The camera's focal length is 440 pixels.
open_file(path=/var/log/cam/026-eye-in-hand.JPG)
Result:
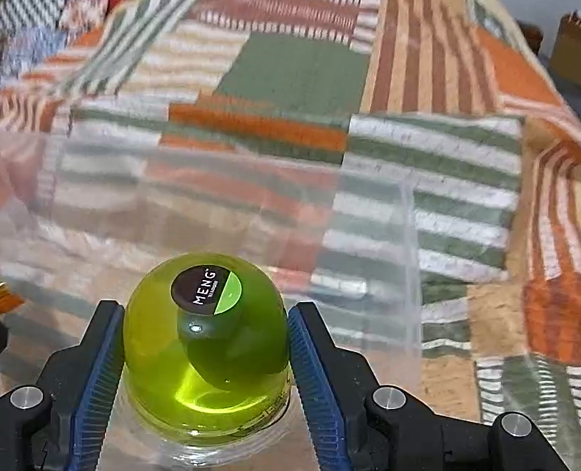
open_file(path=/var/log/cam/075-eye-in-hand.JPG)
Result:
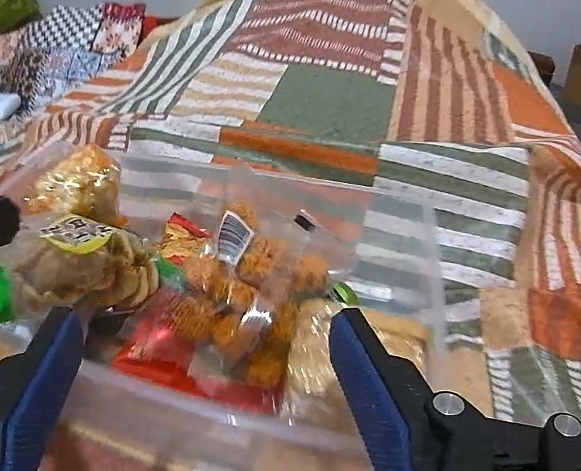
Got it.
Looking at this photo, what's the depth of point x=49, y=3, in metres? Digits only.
1.43

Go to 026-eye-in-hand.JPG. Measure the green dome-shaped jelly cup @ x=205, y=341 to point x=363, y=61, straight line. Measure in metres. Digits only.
0.32

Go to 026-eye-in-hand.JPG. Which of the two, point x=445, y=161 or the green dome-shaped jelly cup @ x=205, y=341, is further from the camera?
point x=445, y=161

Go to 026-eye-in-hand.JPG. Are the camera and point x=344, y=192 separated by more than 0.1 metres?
yes

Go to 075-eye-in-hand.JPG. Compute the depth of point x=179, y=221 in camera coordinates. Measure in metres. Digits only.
0.26

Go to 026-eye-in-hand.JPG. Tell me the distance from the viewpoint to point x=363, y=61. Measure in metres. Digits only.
0.35

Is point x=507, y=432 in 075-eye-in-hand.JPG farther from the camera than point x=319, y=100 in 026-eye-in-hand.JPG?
no

